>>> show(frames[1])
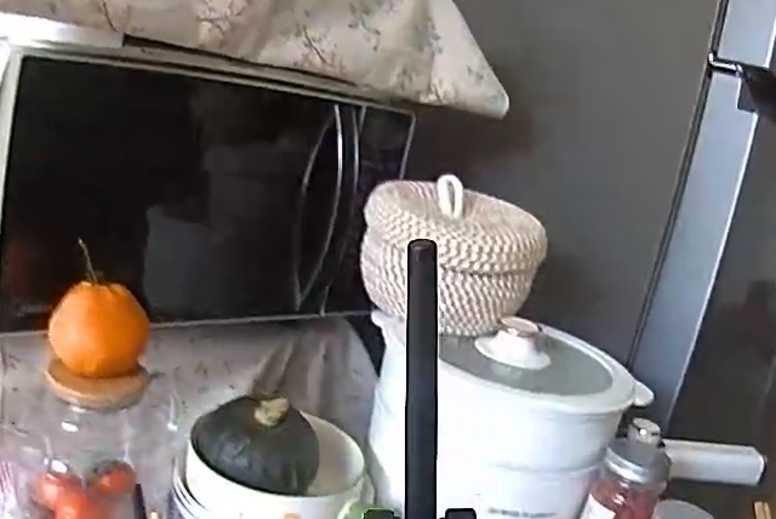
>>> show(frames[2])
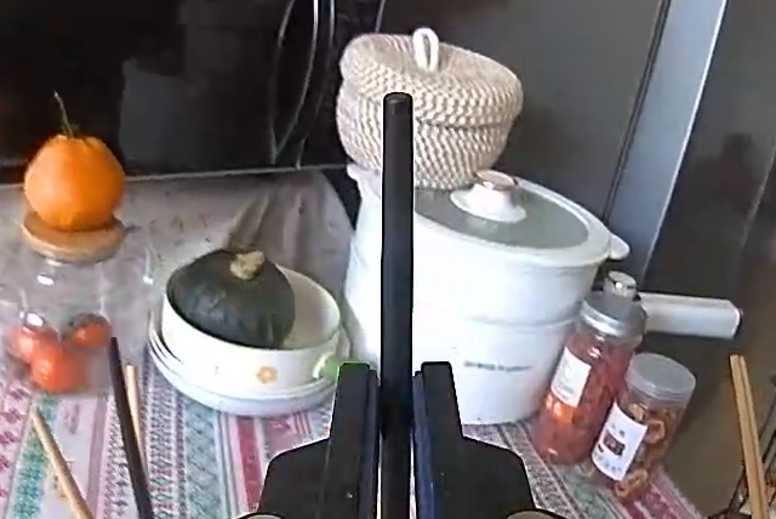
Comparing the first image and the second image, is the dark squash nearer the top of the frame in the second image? yes
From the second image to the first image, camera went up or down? up
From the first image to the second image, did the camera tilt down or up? down
